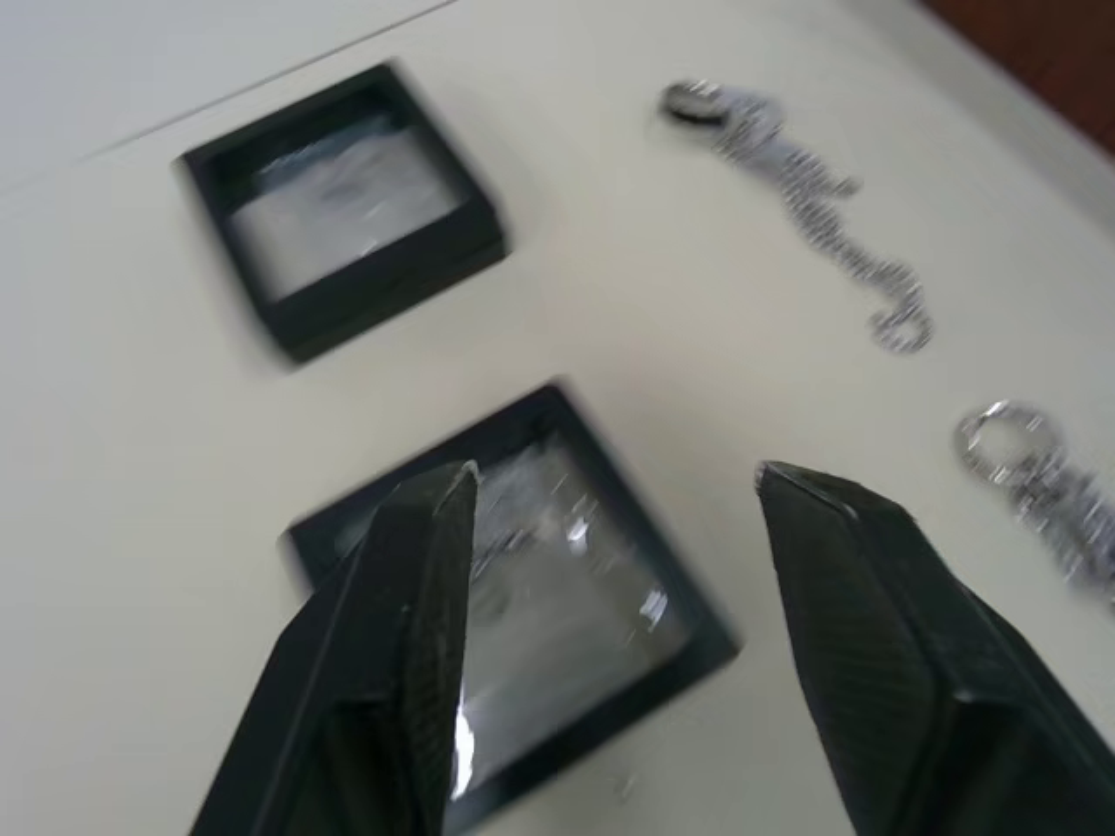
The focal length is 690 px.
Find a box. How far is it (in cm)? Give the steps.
Location: (345, 209)
Opposite edges: (233, 264), (452, 150)
Apparent size = sqrt((452 - 233)**2 + (264 - 150)**2) = 247 px
Real size ~ 7.1 cm
Distance = focal length * real size / apparent size = 690 * 7.1 / 247 = 19.8 cm
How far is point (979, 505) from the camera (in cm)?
15.7
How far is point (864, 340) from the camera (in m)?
0.18
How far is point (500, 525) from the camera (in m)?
0.16
